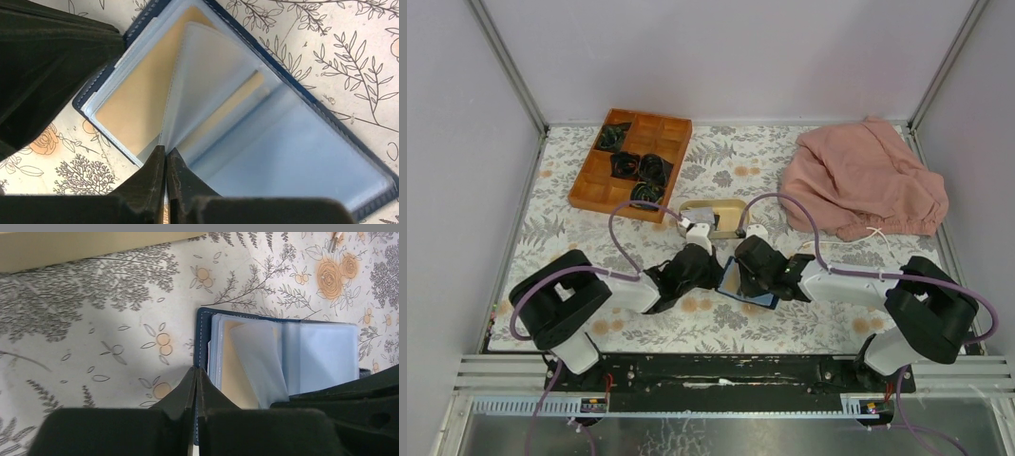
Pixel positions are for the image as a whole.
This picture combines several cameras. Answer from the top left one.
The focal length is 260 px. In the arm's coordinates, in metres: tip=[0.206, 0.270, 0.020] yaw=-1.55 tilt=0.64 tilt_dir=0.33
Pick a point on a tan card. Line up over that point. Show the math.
Tan card: pixel (141, 96)
Going straight down, the gripper lands at: (172, 144)
Offset right in the picture ≈ -0.017 m
Offset up in the picture ≈ 0.029 m
Picture right, in the arm's axes = (cos(yaw), sin(yaw)) = (cos(-1.55), sin(-1.55)) = (0.021, -1.000)
Picture up, in the arm's axes = (-sin(yaw), cos(yaw)) = (1.000, 0.021)
Move = offset right × picture right + offset up × picture up = -0.017 × (0.021, -1.000) + 0.029 × (1.000, 0.021) = (0.029, 0.018) m
Goal = tip + move = (0.206, 0.270) + (0.029, 0.018) = (0.235, 0.288) m
Length of the move = √(0.029² + 0.018²) = 0.034 m
Lined up before the move (within 0.02 m)? 0.034 ≥ 0.02, so no
